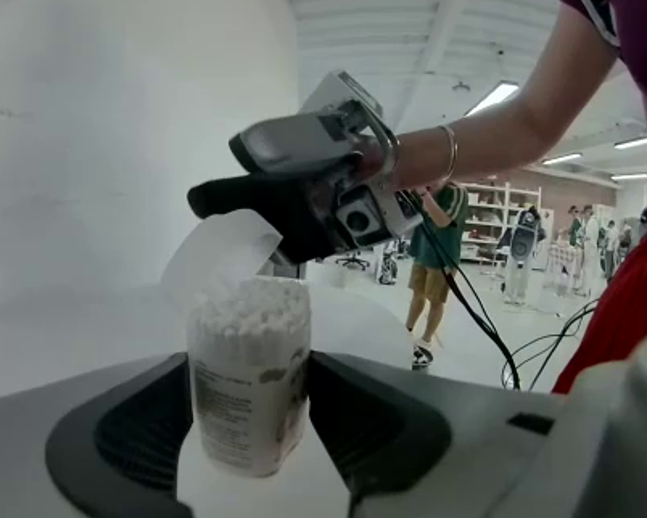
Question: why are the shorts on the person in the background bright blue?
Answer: they're not blue, they're tan

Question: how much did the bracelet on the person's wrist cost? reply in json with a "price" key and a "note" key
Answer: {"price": null, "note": "can't tell from the photo"}

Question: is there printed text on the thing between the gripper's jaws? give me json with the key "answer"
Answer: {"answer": "yes"}

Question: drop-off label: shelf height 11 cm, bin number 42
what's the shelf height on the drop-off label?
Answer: 11 cm

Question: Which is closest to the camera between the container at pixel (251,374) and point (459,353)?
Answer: The container at pixel (251,374)

